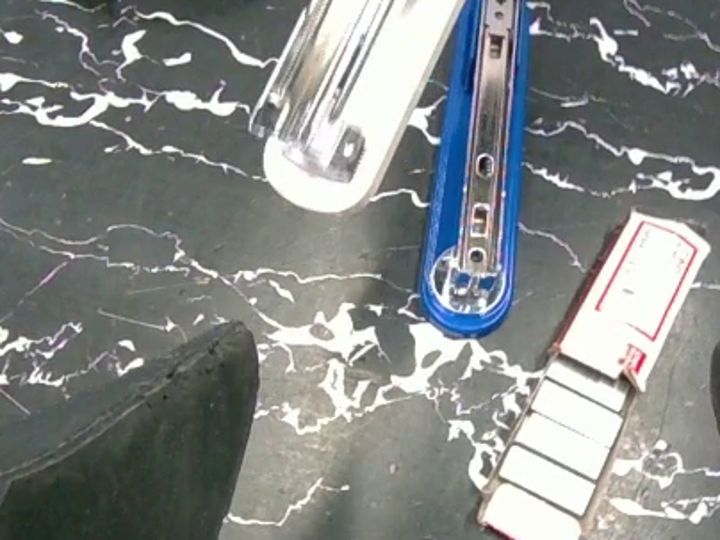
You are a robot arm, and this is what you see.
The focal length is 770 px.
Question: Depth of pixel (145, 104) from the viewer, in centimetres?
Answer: roughly 33.6 centimetres

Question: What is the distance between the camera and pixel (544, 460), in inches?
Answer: roughly 10.9 inches

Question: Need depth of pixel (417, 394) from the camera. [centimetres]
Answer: roughly 29.5 centimetres

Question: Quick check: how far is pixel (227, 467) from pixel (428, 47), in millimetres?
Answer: roughly 106 millimetres

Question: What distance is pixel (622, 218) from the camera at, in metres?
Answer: roughly 0.313 metres

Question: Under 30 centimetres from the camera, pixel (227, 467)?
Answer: yes

